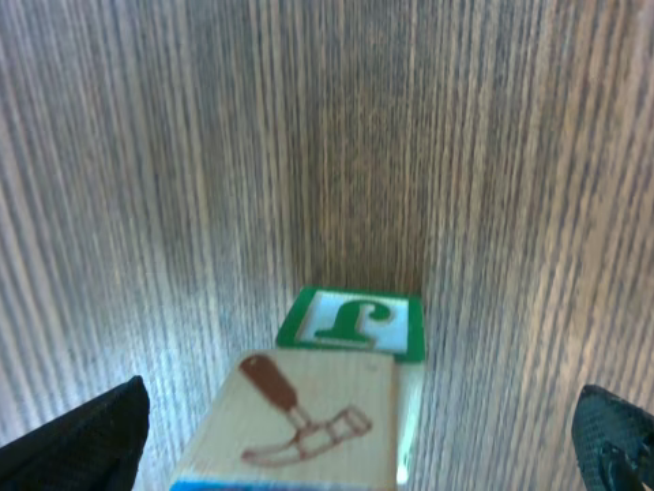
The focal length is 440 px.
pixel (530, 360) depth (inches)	4.3
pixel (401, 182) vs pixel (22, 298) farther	pixel (22, 298)
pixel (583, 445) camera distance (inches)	3.4
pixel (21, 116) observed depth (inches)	4.2
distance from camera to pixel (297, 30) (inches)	3.6
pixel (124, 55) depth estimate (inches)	3.9
